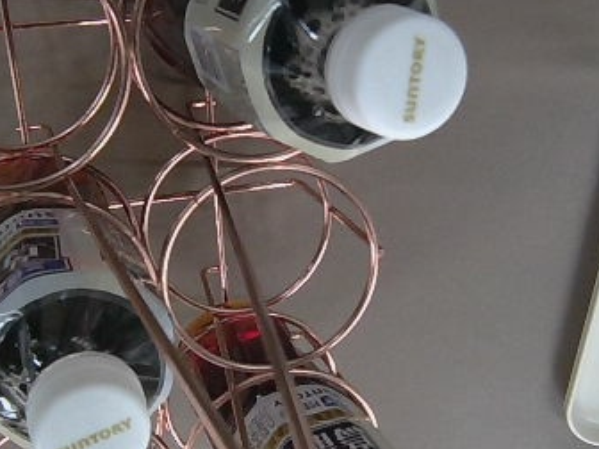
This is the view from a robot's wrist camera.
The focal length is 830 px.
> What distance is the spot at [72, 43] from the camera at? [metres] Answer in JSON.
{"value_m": 0.395}
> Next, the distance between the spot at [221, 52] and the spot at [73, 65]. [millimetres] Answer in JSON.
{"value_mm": 141}
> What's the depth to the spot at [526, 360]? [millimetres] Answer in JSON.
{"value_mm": 511}
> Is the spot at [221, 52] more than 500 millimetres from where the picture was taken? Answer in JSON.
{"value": false}
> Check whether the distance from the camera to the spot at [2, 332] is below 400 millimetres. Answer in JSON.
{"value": true}
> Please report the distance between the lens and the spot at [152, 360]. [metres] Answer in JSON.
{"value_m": 0.266}
